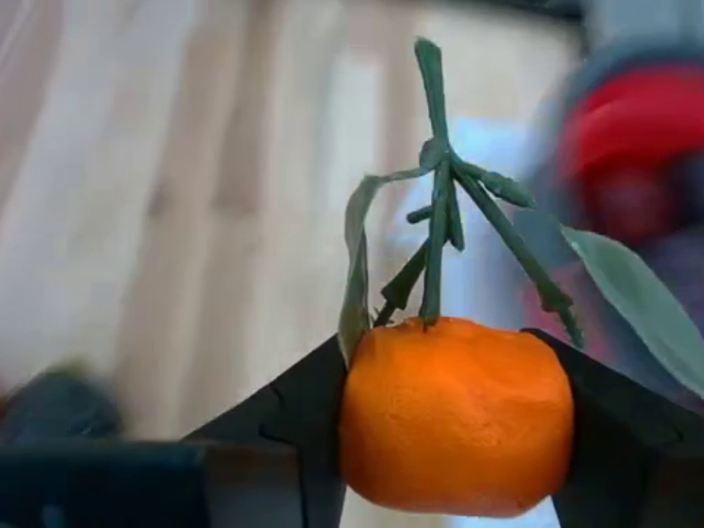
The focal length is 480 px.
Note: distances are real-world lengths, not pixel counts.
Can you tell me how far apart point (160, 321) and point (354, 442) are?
0.955 feet

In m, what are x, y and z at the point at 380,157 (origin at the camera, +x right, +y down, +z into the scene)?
(0.026, -0.094, 0.419)

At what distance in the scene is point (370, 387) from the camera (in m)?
0.079

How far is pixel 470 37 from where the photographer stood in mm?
498

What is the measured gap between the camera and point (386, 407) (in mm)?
76

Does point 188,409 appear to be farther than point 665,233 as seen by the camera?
Yes

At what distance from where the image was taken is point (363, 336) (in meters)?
0.093

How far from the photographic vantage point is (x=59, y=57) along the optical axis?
0.405 meters

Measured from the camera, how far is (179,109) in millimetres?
405

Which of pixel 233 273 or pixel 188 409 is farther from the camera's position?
pixel 233 273

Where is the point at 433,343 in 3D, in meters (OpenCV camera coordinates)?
(0.015, 0.014, 0.083)

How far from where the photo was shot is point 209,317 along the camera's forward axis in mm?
344

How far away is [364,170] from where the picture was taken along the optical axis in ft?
1.346

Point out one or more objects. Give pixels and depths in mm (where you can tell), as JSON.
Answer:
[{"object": "stem", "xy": [437, 220]}, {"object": "small orange", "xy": [456, 418], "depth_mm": 73}]

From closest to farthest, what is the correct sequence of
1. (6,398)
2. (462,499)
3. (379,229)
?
(462,499), (6,398), (379,229)

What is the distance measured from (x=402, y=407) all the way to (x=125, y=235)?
33.2 cm

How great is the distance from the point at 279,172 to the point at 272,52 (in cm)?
13.0
